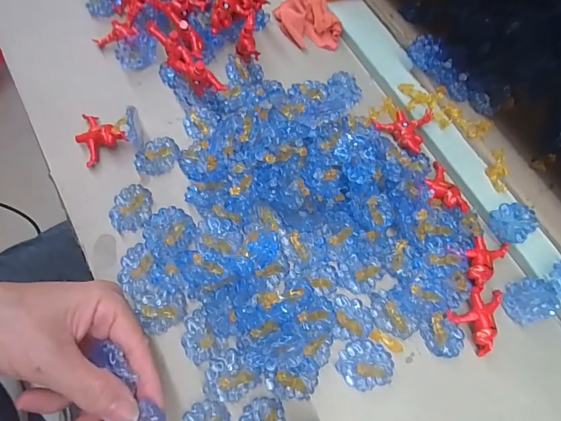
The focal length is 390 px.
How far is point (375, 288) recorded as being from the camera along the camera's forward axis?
29.0cm

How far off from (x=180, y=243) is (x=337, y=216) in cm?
12.0

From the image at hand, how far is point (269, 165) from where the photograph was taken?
30.1 cm

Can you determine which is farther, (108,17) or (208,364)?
(108,17)

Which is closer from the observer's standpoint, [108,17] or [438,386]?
[438,386]

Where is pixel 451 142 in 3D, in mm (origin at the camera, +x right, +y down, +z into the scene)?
(148, -59, 334)

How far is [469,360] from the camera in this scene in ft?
0.91

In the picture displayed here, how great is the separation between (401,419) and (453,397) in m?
0.04

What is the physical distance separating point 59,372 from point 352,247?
20.2 centimetres

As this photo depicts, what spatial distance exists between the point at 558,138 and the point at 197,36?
31.9 centimetres

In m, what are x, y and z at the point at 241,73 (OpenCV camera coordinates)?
(-0.035, -0.125, 0.353)

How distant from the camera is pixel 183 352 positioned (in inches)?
10.44

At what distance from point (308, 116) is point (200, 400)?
0.718 feet

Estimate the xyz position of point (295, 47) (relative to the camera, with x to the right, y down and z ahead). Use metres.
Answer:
(0.015, -0.158, 0.374)

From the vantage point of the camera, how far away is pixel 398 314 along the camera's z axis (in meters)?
0.28

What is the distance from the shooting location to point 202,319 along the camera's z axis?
0.27 meters

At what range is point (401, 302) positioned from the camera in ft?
0.92

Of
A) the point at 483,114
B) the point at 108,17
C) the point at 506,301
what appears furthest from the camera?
the point at 108,17

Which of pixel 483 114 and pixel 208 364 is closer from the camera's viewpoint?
pixel 208 364

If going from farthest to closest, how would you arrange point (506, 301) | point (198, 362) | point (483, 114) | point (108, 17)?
1. point (108, 17)
2. point (483, 114)
3. point (506, 301)
4. point (198, 362)

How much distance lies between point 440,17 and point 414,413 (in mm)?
337

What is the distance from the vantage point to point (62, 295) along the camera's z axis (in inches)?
8.63

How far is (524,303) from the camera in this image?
0.28m
